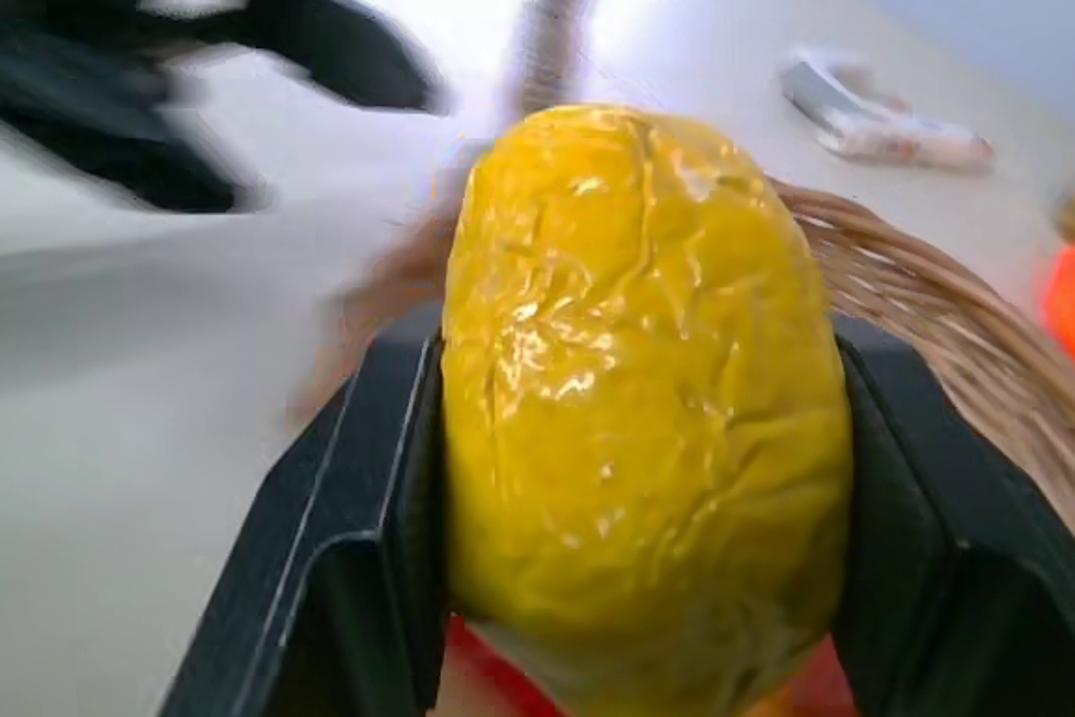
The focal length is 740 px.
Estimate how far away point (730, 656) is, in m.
0.065
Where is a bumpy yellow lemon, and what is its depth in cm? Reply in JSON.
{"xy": [652, 454], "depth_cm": 6.1}
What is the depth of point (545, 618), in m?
0.062
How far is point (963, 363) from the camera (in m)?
0.206
